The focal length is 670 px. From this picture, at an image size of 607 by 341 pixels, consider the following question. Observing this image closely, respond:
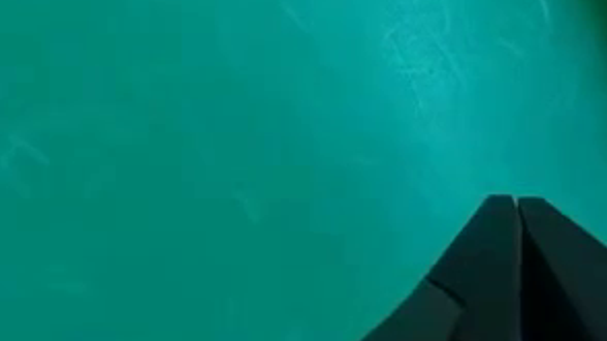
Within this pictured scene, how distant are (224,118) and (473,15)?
0.116 m

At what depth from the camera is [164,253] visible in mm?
285

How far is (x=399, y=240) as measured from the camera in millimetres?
283

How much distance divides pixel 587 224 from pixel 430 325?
24.4cm

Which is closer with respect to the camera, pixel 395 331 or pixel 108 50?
pixel 395 331

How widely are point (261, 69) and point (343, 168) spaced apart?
0.177ft

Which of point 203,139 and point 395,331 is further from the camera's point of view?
point 203,139

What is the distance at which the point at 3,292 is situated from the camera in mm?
287

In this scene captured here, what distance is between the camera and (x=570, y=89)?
0.927 feet

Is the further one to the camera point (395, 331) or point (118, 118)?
point (118, 118)

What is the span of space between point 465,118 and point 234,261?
0.112 m

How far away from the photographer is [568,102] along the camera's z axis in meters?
0.282

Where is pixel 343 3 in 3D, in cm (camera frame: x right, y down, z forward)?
(1.8, -7.2, 28.7)

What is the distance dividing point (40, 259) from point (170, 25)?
103 mm

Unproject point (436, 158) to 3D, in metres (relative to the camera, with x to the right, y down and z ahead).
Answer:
(0.057, -0.005, 0.283)

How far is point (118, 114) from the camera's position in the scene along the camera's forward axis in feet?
0.944

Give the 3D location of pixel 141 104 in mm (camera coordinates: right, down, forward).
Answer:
(-63, -27, 288)

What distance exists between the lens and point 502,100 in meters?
0.283

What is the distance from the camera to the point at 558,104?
283 mm

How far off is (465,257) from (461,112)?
213 mm

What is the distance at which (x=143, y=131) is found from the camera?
287mm
